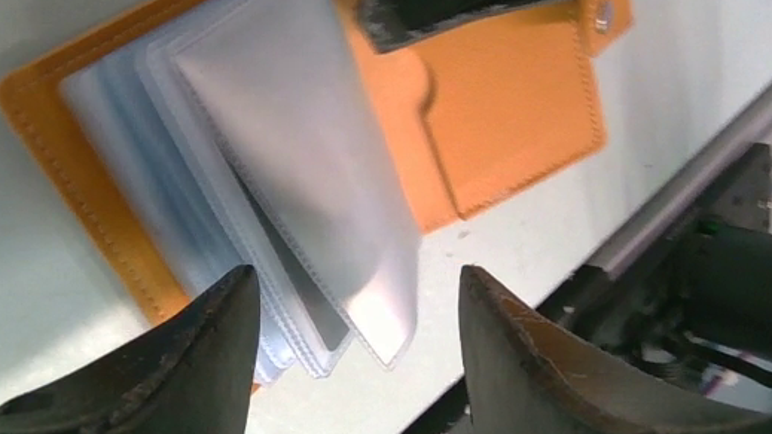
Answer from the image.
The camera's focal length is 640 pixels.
[request] Distance of the orange-tan bifold card holder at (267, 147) from the gripper fingertips in cm? Just the number.
[reply] 3.7
